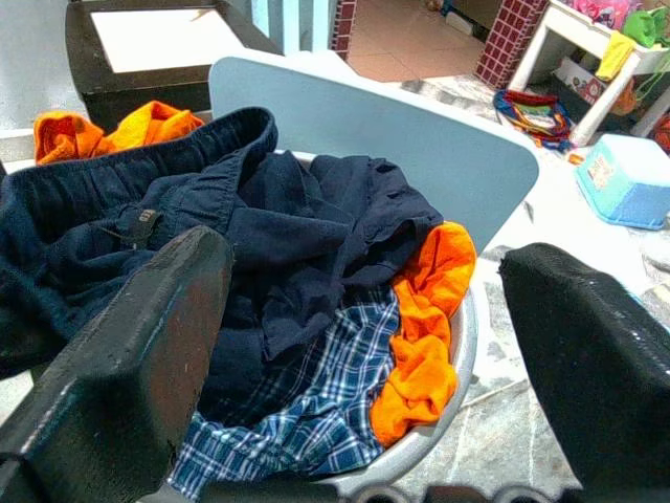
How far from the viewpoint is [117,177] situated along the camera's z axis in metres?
0.297

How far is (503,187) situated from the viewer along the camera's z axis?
17.98 inches

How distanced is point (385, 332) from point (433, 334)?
0.039 metres

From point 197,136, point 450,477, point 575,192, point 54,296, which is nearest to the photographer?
point 54,296

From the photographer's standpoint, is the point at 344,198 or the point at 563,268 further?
the point at 344,198

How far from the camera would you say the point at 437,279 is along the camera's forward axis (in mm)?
364

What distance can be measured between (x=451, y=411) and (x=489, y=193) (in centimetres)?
27.0

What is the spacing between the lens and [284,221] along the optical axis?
0.289 metres

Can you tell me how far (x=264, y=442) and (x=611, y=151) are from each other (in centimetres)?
157.4

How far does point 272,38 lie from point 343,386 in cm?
116.7

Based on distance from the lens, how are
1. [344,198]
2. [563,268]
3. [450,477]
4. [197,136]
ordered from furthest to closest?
1. [450,477]
2. [344,198]
3. [197,136]
4. [563,268]

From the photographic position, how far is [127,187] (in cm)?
30.1

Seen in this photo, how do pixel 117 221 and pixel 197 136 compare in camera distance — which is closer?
pixel 117 221

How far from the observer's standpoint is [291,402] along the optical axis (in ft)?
1.026

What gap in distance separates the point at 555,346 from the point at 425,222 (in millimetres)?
291

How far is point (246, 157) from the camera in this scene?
0.306 metres

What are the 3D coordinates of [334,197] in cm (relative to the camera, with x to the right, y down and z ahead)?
(-0.1, -4.9, 39.9)

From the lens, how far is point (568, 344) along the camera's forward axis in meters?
0.075

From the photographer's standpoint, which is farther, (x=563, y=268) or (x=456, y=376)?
(x=456, y=376)

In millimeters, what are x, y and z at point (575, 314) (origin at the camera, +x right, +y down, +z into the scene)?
(42, 12, 73)

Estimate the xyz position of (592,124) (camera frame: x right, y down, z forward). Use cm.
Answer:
(101.6, -49.4, 164.8)

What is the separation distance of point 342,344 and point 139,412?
288 millimetres

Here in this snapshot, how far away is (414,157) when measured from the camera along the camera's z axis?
0.469 metres
